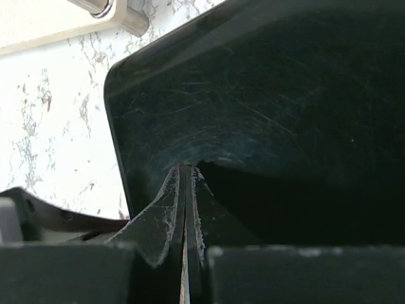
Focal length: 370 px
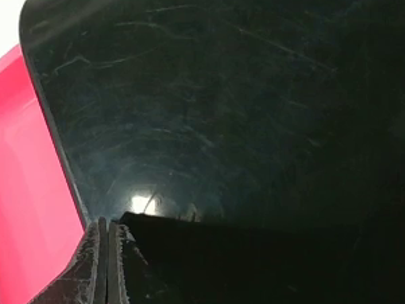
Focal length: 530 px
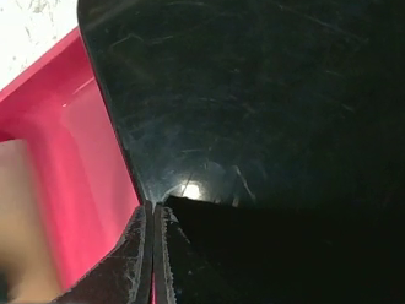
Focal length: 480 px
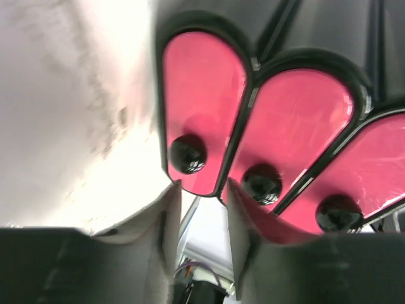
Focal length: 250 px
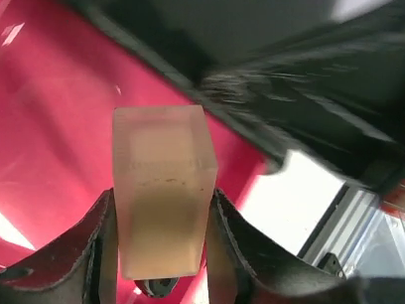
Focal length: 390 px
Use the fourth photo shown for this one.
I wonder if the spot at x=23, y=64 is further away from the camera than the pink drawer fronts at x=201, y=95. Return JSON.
{"value": false}
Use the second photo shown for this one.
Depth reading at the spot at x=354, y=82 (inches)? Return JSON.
{"value_in": 5.3}
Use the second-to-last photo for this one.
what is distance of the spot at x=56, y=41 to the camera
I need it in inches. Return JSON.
{"value_in": 3.3}
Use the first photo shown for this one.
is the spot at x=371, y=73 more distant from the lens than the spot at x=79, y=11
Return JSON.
{"value": false}
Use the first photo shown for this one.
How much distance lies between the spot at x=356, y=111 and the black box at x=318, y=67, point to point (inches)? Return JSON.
{"value_in": 0.8}
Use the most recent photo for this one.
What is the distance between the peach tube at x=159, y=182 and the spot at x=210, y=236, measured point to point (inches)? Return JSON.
{"value_in": 1.2}
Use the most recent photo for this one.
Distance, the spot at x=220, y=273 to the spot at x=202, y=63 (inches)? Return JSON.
{"value_in": 4.0}
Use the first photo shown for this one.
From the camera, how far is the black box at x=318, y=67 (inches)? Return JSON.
{"value_in": 5.1}
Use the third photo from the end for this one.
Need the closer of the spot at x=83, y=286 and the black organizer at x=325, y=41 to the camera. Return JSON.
{"value": "spot at x=83, y=286"}
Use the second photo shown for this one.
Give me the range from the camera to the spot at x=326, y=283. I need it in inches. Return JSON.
{"value_in": 5.3}
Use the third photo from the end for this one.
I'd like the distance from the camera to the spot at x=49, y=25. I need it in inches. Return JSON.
{"value_in": 15.9}
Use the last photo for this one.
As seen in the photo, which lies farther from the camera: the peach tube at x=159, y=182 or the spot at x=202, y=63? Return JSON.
{"value": "spot at x=202, y=63"}
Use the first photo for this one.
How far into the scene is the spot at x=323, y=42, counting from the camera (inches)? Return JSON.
{"value_in": 5.1}
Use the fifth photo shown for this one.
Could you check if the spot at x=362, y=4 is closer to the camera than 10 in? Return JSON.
{"value": false}
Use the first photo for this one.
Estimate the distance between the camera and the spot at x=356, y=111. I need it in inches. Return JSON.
{"value_in": 4.9}
